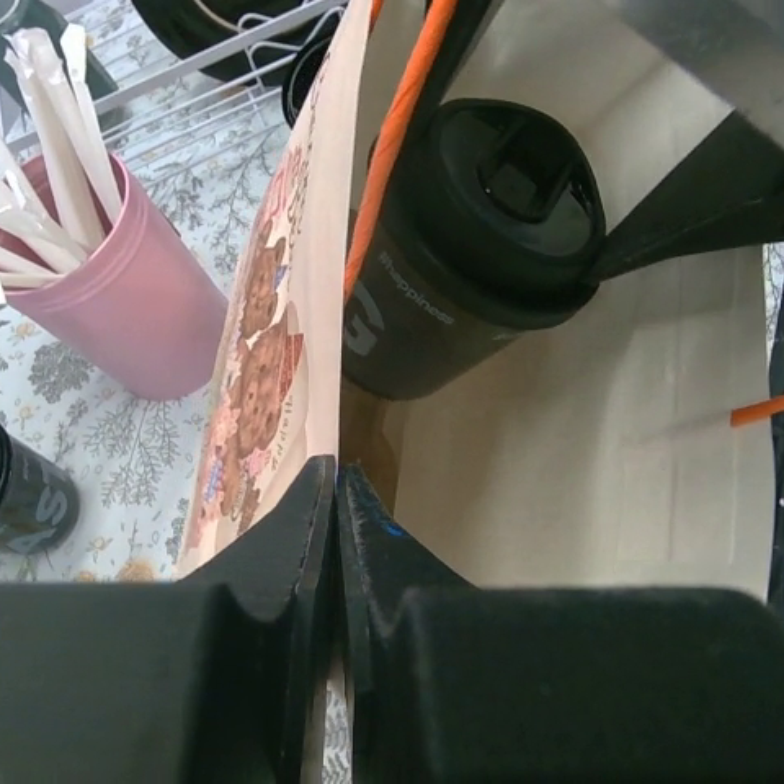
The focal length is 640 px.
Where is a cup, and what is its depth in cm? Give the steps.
Location: (142, 311)
Opposite edges: (89, 360), (182, 242)
Apparent size = √((182 − 89)² + (360 − 242)²) = 150 px
Physical size ≈ 9.8 cm
Distance = focal length × physical size ÷ apparent size = 640 × 9.8 ÷ 150 = 41.8 cm
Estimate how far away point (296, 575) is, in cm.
8.2
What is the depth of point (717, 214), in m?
0.15
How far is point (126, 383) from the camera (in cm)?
46.1
